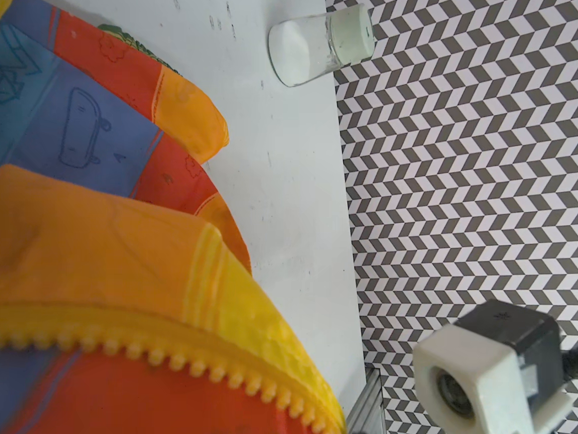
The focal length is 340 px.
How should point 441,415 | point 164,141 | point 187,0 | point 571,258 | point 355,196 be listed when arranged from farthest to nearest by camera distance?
point 355,196
point 571,258
point 187,0
point 164,141
point 441,415

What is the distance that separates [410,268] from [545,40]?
1.253ft

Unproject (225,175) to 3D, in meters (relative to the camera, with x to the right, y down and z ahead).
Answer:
(-0.057, -0.034, 0.342)

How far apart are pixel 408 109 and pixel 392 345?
0.420 m

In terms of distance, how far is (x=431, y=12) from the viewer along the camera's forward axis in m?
0.537

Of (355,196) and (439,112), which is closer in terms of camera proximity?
(439,112)

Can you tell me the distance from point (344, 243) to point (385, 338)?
0.229 meters

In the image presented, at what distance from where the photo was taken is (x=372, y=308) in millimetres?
658

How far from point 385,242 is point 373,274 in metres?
0.066

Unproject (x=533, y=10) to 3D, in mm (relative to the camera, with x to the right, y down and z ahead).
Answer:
(348, -271, 470)

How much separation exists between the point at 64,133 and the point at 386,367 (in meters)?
0.651

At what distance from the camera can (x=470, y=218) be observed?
54.6cm

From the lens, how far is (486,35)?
50.2cm

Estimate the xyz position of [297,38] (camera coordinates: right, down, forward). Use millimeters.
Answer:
(15, -185, 406)

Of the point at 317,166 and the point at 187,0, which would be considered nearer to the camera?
the point at 187,0

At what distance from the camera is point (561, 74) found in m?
0.458

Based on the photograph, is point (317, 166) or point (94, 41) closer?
point (94, 41)

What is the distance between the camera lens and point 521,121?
0.489m

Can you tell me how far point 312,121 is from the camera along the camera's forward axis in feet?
1.721

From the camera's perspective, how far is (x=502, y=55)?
0.493m

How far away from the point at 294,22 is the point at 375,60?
237 mm

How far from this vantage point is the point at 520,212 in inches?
19.83

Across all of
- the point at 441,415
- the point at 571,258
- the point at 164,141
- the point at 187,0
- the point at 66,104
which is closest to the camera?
the point at 441,415
